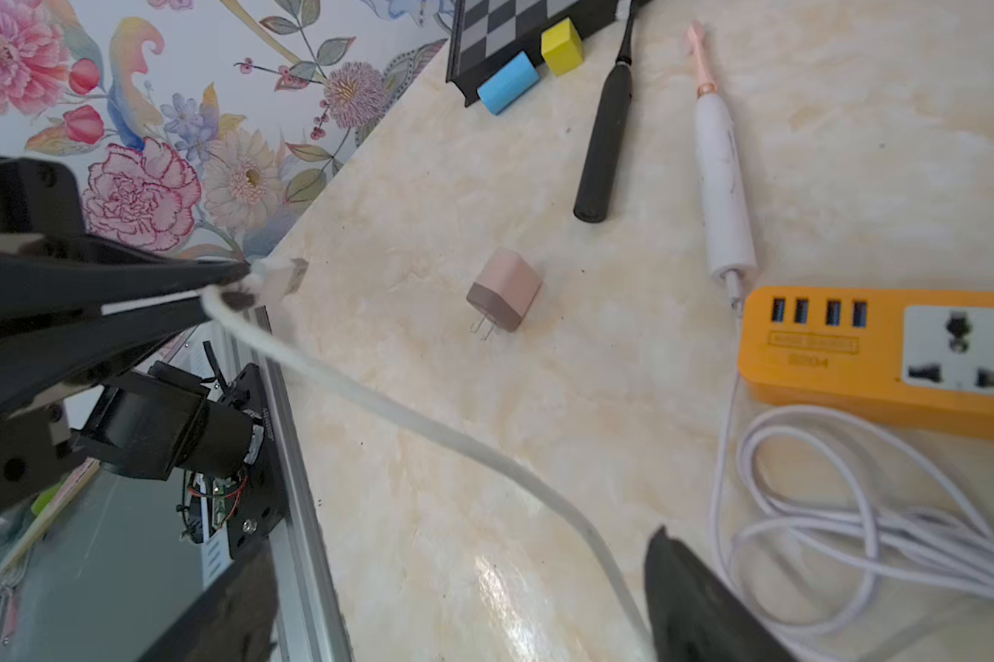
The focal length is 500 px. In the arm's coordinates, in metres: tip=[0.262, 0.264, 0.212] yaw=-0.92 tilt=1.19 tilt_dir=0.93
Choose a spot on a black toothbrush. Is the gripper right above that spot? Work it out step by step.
Black toothbrush: at (603, 129)
Going straight down, the gripper lands at: (711, 644)
Error right in the image ≈ 0.013 m, after correcting for the viewing angle (in raw pixels, the point is left of the landing spot)
Error up in the image ≈ 0.304 m
Image right, in the arm's axes = (cos(yaw), sin(yaw)) = (cos(-0.92), sin(-0.92)) = (0.606, -0.796)
Image up, in the arm's axes = (-sin(yaw), cos(yaw)) = (0.796, 0.606)
Move = error right * image right + error up * image up = 0.013 * (0.606, -0.796) + 0.304 * (0.796, 0.606) = (0.250, 0.174) m
New position = tip + move = (0.262, 0.264) + (0.250, 0.174) = (0.512, 0.438) m
Distance to move = sqrt(0.250^2 + 0.174^2) = 0.305 m
Lined up (within 0.02 m)? 0.305 >= 0.02, so no
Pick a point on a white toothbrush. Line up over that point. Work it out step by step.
White toothbrush: at (726, 190)
Going straight down, the gripper lands at: (711, 644)
Error right in the image ≈ 0.073 m
Error up in the image ≈ 0.208 m
Image right, in the arm's axes = (cos(yaw), sin(yaw)) = (cos(-0.92), sin(-0.92)) = (0.606, -0.796)
Image up, in the arm's axes = (-sin(yaw), cos(yaw)) = (0.796, 0.606)
Move = error right * image right + error up * image up = 0.073 * (0.606, -0.796) + 0.208 * (0.796, 0.606) = (0.210, 0.068) m
New position = tip + move = (0.262, 0.264) + (0.210, 0.068) = (0.472, 0.332) m
Distance to move = sqrt(0.210^2 + 0.068^2) = 0.221 m
Lined up already (within 0.02 m)? 0.221 >= 0.02, so no
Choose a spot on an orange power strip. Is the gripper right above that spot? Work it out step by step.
Orange power strip: at (846, 358)
Going straight down, the gripper lands at: (711, 644)
Error right in the image ≈ 0.090 m
Error up in the image ≈ 0.094 m
Image right, in the arm's axes = (cos(yaw), sin(yaw)) = (cos(-0.92), sin(-0.92)) = (0.606, -0.796)
Image up, in the arm's axes = (-sin(yaw), cos(yaw)) = (0.796, 0.606)
Move = error right * image right + error up * image up = 0.090 * (0.606, -0.796) + 0.094 * (0.796, 0.606) = (0.129, -0.015) m
New position = tip + move = (0.262, 0.264) + (0.129, -0.015) = (0.391, 0.249) m
Distance to move = sqrt(0.129^2 + (-0.015)^2) = 0.130 m
Lined up (within 0.02 m)? 0.130 >= 0.02, so no
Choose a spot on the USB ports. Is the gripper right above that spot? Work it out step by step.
USB ports: at (818, 312)
Going straight down, the gripper lands at: (711, 644)
Error right in the image ≈ 0.088 m
Error up in the image ≈ 0.118 m
Image right, in the arm's axes = (cos(yaw), sin(yaw)) = (cos(-0.92), sin(-0.92)) = (0.606, -0.796)
Image up, in the arm's axes = (-sin(yaw), cos(yaw)) = (0.796, 0.606)
Move = error right * image right + error up * image up = 0.088 * (0.606, -0.796) + 0.118 * (0.796, 0.606) = (0.147, 0.001) m
New position = tip + move = (0.262, 0.264) + (0.147, 0.001) = (0.409, 0.265) m
Distance to move = sqrt(0.147^2 + 0.001^2) = 0.147 m
Lined up (within 0.02 m)? 0.147 >= 0.02, so no
